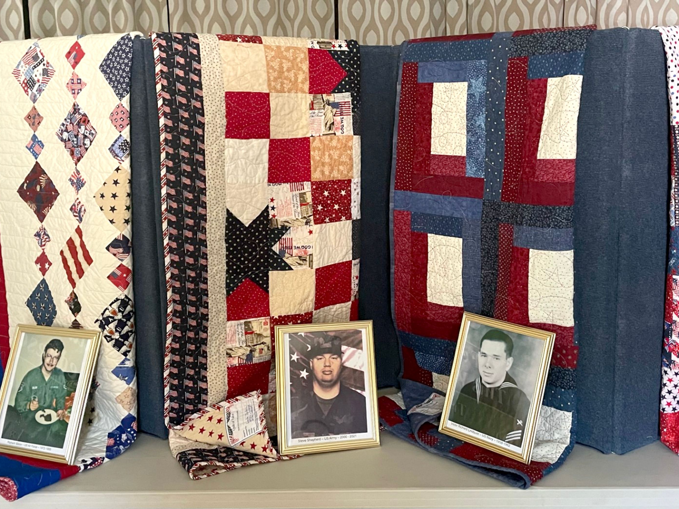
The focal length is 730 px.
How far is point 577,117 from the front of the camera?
4.36 feet

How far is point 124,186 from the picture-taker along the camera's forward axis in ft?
4.77

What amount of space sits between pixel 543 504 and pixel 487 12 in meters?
1.42

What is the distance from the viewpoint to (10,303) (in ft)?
5.17

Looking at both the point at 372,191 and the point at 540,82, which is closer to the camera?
the point at 540,82

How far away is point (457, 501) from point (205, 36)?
1.01m

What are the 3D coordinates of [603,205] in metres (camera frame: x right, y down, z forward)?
(0.49, -0.09, 1.33)

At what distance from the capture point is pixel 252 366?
1549 mm

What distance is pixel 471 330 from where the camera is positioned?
149cm

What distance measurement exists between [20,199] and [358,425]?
2.72 feet

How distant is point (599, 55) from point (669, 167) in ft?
0.84

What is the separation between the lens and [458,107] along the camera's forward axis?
1481 mm

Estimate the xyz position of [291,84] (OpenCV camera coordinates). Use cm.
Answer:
(-10, -35, 151)

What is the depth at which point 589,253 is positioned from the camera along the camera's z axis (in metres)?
1.37

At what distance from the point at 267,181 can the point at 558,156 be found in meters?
0.59

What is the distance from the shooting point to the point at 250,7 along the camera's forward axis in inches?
84.0

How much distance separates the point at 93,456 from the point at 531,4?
164 cm

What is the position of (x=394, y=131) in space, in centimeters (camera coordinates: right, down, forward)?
(12, -27, 162)

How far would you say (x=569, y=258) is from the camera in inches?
53.6

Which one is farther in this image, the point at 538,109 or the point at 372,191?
the point at 372,191
